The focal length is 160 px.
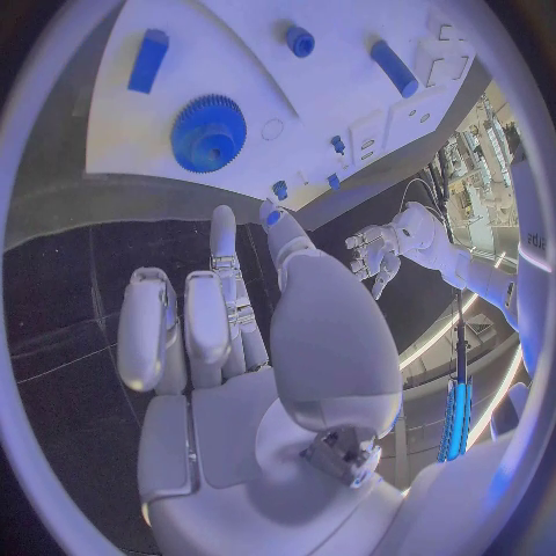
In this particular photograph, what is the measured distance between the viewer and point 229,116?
0.087m

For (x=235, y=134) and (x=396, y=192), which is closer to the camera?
(x=235, y=134)

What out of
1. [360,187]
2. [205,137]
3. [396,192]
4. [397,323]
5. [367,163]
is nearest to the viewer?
[205,137]

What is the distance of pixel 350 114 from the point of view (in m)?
0.129

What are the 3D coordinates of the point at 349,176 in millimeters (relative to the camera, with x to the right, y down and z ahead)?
(173, -183, 300)

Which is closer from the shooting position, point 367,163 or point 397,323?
point 367,163

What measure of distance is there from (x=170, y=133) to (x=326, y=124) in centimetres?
15.7

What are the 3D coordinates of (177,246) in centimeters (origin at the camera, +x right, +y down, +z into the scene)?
(-42.6, -11.3, 61.9)

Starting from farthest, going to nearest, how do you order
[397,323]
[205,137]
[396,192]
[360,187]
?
[397,323] > [396,192] > [360,187] > [205,137]

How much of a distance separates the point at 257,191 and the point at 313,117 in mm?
124

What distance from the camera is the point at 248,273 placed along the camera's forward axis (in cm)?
93.2

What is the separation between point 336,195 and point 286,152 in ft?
0.941

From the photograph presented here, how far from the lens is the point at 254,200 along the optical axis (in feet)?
0.827

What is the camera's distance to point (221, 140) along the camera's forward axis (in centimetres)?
9.5

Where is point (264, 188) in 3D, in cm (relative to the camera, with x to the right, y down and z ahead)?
(-1.3, -11.2, 22.8)

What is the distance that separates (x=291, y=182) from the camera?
0.799ft

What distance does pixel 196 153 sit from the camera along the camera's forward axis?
0.094 metres

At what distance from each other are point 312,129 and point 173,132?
140 mm

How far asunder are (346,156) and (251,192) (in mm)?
169

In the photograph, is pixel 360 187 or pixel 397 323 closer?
pixel 360 187

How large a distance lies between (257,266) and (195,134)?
0.902 meters

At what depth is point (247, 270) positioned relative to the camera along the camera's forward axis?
3.038 ft

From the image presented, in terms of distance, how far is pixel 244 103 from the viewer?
0.091m
